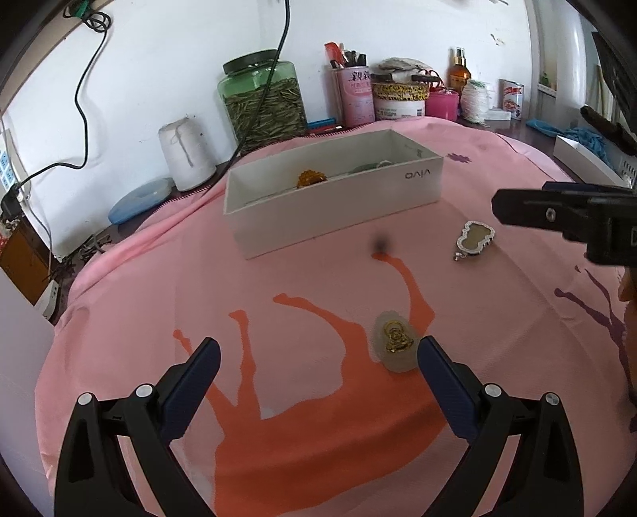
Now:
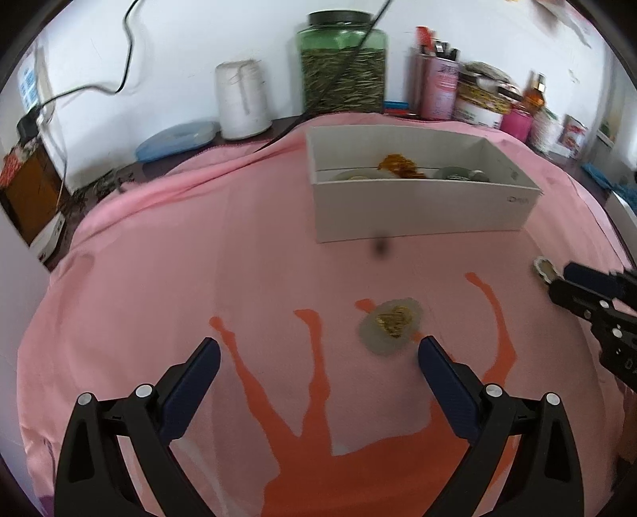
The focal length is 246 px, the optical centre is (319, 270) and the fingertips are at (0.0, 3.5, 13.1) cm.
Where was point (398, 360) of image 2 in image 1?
[310, 334]
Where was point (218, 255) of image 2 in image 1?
[177, 286]
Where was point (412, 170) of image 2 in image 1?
[322, 179]
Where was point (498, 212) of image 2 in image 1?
[404, 190]
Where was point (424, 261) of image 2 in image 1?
[334, 252]
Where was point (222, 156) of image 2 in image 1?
[175, 208]
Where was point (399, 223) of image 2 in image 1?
[307, 227]
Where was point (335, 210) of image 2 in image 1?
[248, 231]
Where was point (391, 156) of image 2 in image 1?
[303, 173]
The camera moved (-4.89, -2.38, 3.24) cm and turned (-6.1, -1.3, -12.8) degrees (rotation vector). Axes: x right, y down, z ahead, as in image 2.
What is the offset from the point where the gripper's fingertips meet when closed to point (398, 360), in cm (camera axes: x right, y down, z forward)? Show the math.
In image 1: (310, 334)
Lens distortion: too large to triangulate
Estimated depth ≈ 11.3 cm
Right of the camera ≈ 4.0 cm
Down from the camera ≈ 4.5 cm
From the fingertips = (right, down, depth) - fingertips = (4.0, 4.5, 11.3) - (0.0, 3.5, 13.1) = (4.0, 1.0, -1.8) cm
Between the fingers? maybe
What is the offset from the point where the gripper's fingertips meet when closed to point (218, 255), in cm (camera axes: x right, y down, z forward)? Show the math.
In image 1: (177, 286)
Lens distortion: too large to triangulate
Estimated depth ≈ 16.0 cm
Right of the camera ≈ -7.0 cm
Down from the camera ≈ -1.1 cm
From the fingertips = (right, down, depth) - fingertips = (-7.0, -1.1, 16.0) - (0.0, 3.5, 13.1) = (-7.0, -4.6, 2.9) cm
Between the fingers? no
